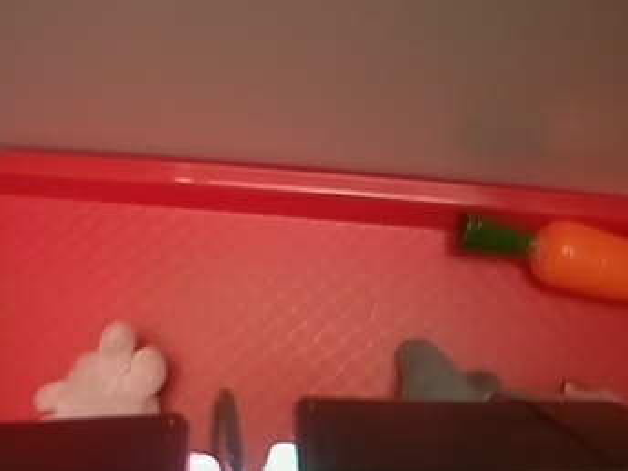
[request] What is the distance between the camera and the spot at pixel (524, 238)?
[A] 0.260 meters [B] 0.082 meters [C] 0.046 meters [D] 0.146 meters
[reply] A
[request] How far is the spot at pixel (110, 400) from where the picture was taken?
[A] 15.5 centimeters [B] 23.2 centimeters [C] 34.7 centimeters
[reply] B
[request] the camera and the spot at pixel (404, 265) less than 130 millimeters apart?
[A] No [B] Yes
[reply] A
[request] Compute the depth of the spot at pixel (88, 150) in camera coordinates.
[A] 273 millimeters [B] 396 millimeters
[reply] A
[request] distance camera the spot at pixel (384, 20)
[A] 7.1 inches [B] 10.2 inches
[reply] A
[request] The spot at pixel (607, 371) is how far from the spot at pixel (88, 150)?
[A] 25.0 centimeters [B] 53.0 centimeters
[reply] A
